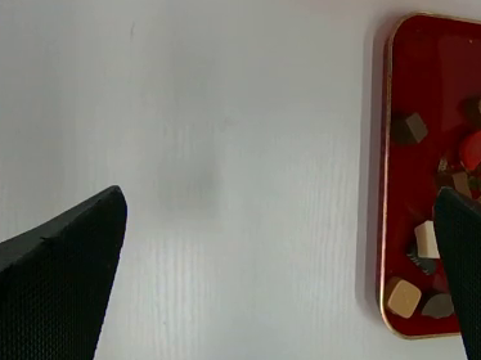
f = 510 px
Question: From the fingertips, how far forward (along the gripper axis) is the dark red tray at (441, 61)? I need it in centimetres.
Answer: ~22.0cm

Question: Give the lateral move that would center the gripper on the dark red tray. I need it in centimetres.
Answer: 12.4cm to the right

